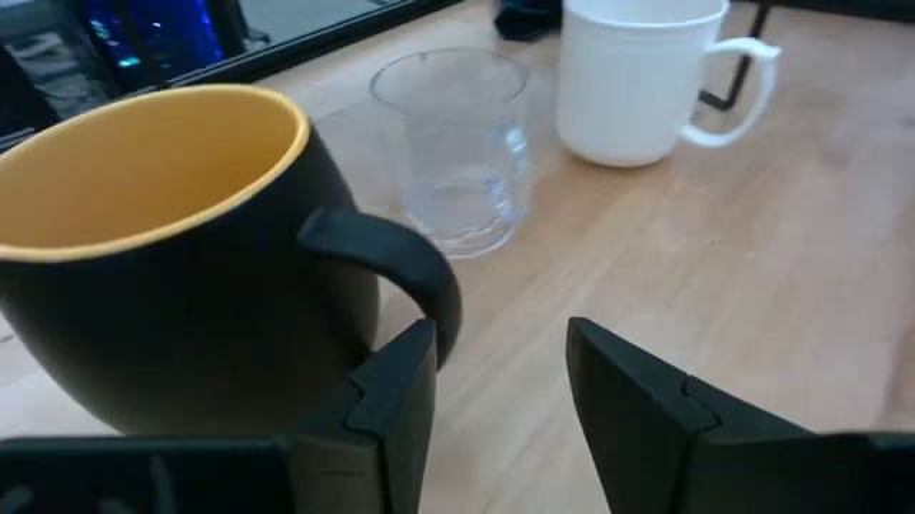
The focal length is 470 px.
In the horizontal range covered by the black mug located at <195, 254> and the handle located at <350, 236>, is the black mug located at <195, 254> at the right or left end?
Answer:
Left.
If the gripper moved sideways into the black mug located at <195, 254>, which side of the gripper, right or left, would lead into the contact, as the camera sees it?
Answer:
Left.
